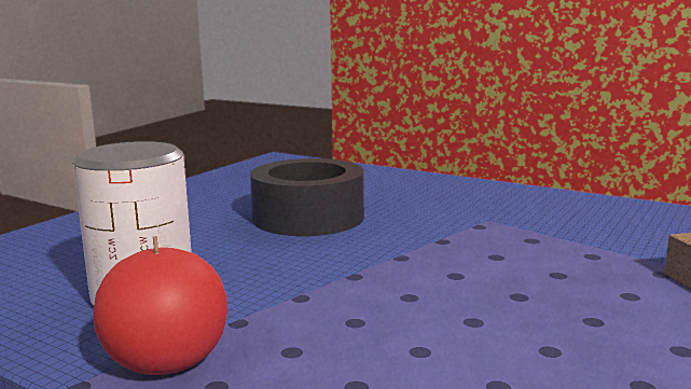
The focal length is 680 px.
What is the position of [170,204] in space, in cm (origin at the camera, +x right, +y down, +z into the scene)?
(-11.9, 0.7, 45.7)

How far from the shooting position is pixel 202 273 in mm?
381

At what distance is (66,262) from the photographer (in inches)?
22.28

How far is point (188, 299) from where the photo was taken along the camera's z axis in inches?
14.37

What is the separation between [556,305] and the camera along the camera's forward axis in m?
0.48

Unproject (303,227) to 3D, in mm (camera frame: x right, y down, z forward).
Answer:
(-39, 31, 620)

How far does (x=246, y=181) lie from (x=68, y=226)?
0.736 feet

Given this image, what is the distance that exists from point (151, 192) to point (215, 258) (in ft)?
0.46

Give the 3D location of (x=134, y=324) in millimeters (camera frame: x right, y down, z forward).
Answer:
(-112, 69, 356)

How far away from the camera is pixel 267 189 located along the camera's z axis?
2.041 feet

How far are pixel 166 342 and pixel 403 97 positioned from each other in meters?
0.74

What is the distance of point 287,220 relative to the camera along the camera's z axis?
2.037 ft

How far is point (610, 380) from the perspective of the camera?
1.254 feet

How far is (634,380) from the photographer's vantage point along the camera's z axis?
0.38 m

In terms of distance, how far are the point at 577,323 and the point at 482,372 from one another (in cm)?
9.5

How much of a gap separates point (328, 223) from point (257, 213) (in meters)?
0.07

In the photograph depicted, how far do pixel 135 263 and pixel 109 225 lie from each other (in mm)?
81

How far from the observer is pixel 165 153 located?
1.501ft
